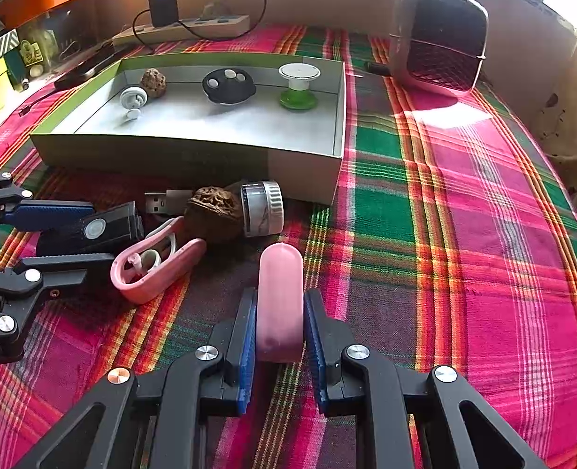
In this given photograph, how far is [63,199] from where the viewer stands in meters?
0.161

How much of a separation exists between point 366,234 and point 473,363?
0.303ft

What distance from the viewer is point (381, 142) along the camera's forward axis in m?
0.211

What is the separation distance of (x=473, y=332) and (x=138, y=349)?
6.48 inches

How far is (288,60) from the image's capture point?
22.8 centimetres

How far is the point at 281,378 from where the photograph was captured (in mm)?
110

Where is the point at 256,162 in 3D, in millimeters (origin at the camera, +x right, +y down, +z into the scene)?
(-17, -38, 149)

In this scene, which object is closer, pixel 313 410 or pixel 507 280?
pixel 313 410

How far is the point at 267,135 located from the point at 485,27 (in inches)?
11.16

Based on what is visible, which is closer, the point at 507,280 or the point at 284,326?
the point at 284,326

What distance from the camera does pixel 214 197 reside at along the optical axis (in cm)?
13.5

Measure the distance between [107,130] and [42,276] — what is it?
0.569 feet

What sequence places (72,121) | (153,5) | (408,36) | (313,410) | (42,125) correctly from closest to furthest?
(313,410)
(42,125)
(72,121)
(408,36)
(153,5)

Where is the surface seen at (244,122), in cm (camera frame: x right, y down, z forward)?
(-3.4, -8.8, 21.4)

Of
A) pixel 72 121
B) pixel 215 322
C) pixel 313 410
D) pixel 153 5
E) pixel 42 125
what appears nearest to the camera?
pixel 313 410

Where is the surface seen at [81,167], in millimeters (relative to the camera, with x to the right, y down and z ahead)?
(-157, -50, 174)

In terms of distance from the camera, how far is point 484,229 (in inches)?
6.43

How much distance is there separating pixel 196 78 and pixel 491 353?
32.8cm

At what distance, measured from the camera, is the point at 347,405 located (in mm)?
68

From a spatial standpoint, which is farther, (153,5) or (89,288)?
(153,5)

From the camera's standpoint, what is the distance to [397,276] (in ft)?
0.463

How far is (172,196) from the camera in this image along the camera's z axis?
0.143 metres

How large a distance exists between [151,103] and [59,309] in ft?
0.669
